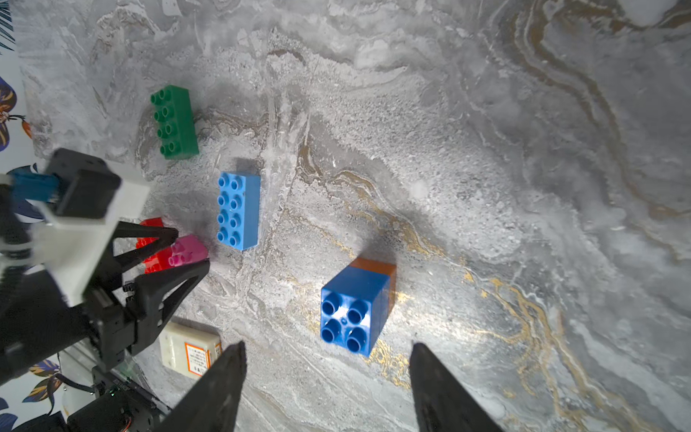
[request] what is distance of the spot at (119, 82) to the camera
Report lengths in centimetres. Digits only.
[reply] 30.5
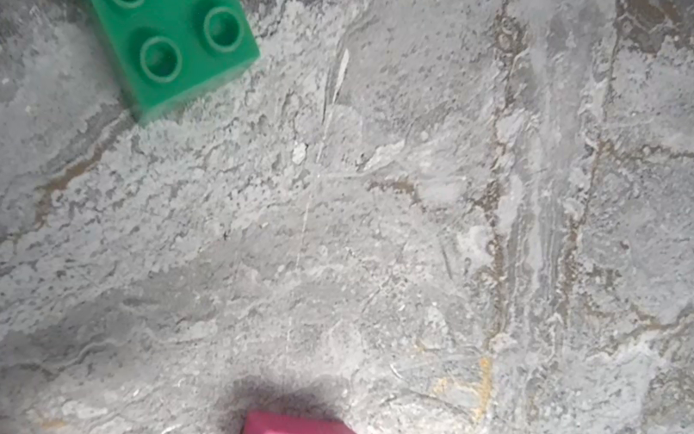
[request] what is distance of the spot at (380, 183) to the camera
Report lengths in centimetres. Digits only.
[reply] 17.6
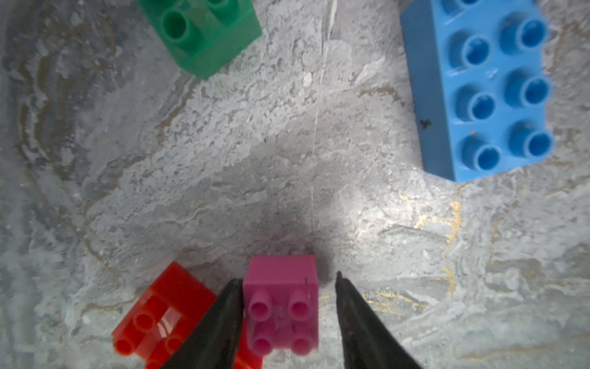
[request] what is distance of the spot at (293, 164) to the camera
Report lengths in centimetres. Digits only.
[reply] 9.4
